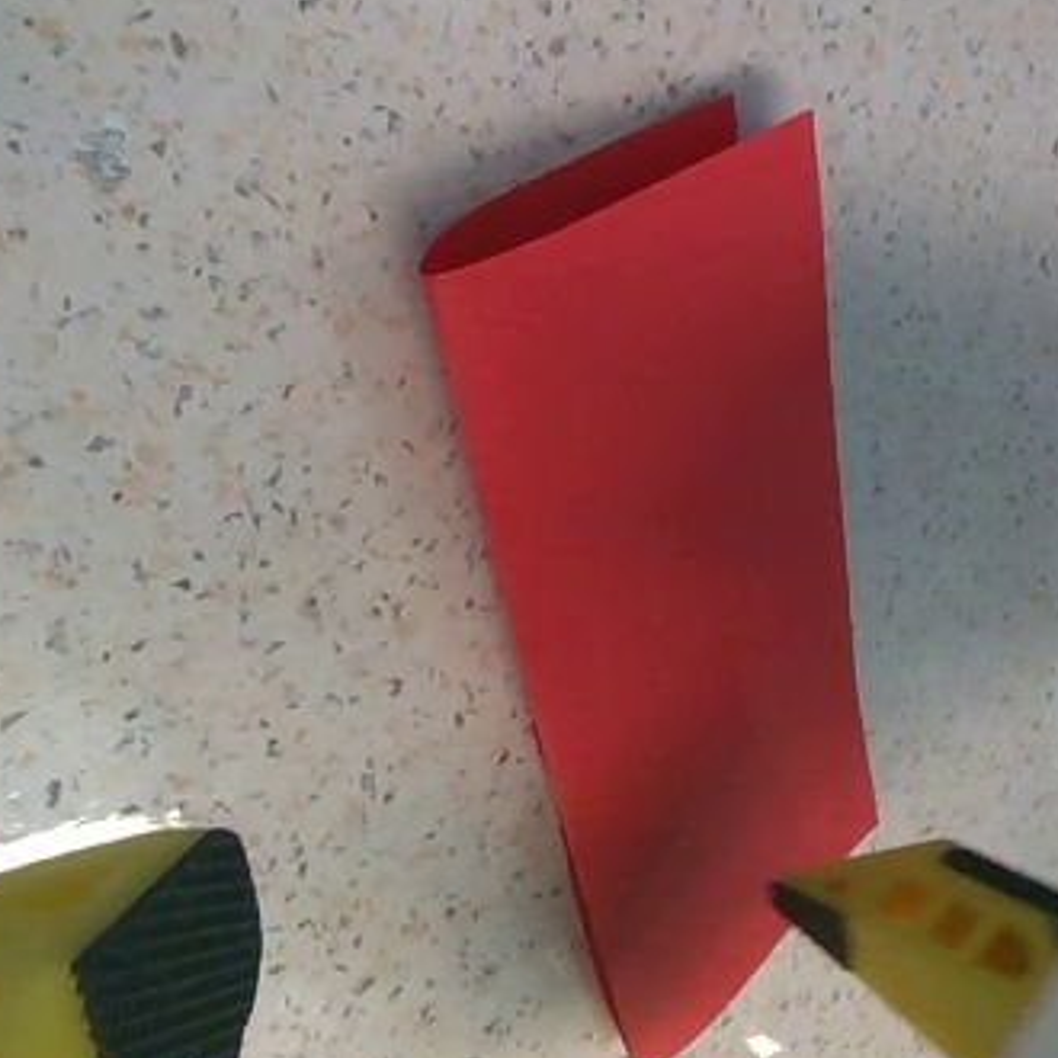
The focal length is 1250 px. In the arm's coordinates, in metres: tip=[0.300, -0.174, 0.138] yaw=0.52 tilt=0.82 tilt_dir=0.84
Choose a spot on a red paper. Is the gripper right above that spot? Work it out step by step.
Red paper: at (629, 306)
Where the gripper would land: (73, 524)
Gap right in the picture ≈ 0.102 m
Gap up in the picture ≈ 0.022 m
Picture right, in the arm's axes = (cos(yaw), sin(yaw)) = (cos(0.52), sin(0.52)) = (0.868, 0.497)
Picture up, in the arm's axes = (-sin(yaw), cos(yaw)) = (-0.497, 0.868)
Move = gap right · picture right + gap up · picture up = 0.102 · (0.868, 0.497) + 0.022 · (-0.497, 0.868) = (0.078, 0.070) m
Target = tip + move = (0.300, -0.174) + (0.078, 0.070) = (0.378, -0.104) m
Distance to move = √(0.078² + 0.070²) = 0.105 m
Lined up (within 0.02 m)? 0.105 ≥ 0.02, so no
